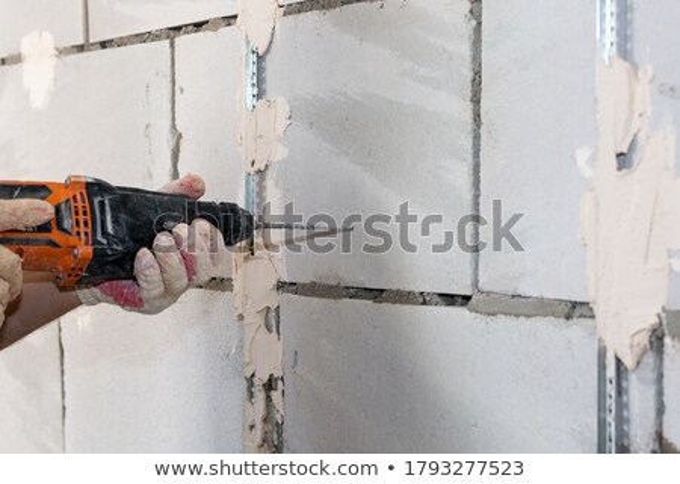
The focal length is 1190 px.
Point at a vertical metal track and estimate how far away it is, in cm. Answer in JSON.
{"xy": [256, 209], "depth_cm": 141.9}
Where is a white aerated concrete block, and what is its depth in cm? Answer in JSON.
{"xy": [435, 381], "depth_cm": 126.4}
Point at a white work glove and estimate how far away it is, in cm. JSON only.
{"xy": [166, 263], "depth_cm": 123.7}
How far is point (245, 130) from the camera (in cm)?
142.0
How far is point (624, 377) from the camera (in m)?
1.131
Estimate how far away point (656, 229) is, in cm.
110.6
